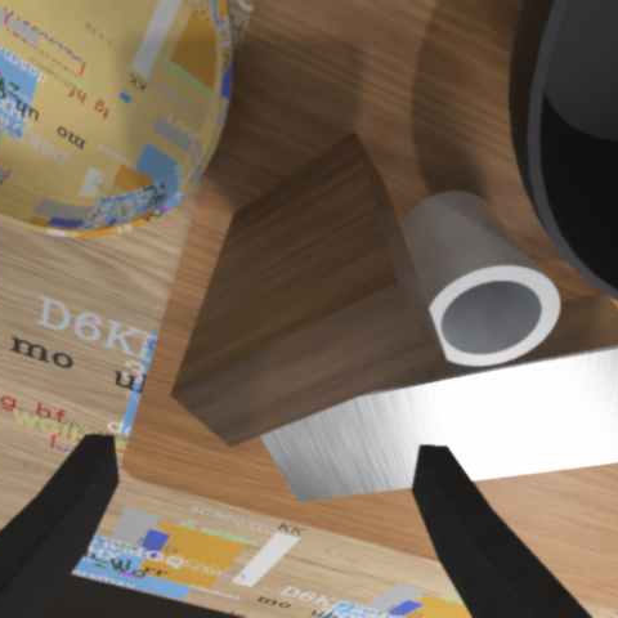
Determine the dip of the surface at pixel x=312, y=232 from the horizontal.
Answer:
90 degrees
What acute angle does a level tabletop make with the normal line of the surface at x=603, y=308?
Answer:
0 degrees
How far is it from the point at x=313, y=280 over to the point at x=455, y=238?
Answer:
2.3 inches
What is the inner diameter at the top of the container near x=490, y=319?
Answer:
1.0 inches
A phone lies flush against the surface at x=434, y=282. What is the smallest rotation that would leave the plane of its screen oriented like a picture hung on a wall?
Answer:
0 degrees
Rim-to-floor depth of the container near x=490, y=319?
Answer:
1.7 inches
